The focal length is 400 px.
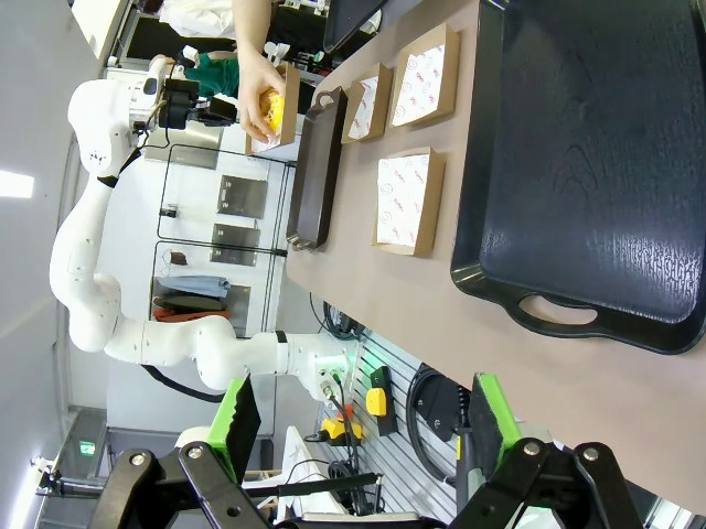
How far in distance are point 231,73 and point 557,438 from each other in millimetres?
2748

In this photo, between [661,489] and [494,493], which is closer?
[494,493]

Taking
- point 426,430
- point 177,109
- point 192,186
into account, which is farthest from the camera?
point 192,186

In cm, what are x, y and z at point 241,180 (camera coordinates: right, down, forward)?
(-118.9, -94.9, 386.8)

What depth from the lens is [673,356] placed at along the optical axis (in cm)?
22.2

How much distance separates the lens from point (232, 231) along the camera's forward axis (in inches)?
154.92

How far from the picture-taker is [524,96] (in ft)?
1.22

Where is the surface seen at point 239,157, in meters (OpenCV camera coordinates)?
(-1.198, -1.182, 3.819)

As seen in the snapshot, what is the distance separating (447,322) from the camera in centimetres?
47.3

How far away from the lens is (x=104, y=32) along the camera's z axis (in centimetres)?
277.4

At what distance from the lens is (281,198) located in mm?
4054

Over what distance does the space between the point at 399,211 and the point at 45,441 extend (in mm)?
3855

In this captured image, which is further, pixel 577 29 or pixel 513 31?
pixel 513 31

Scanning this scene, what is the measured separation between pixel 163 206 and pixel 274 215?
3.762ft

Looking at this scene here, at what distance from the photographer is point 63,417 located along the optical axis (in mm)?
3122

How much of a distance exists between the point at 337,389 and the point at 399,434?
0.835 feet

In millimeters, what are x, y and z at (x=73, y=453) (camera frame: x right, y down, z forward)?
(-2753, 1737, 2889)

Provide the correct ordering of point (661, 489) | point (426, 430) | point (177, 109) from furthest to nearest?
point (426, 430)
point (177, 109)
point (661, 489)

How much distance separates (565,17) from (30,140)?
3121 millimetres

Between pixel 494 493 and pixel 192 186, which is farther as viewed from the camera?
pixel 192 186

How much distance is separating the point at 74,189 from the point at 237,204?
170.7 centimetres

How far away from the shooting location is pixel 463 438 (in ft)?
1.83

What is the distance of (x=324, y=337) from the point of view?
1059 millimetres
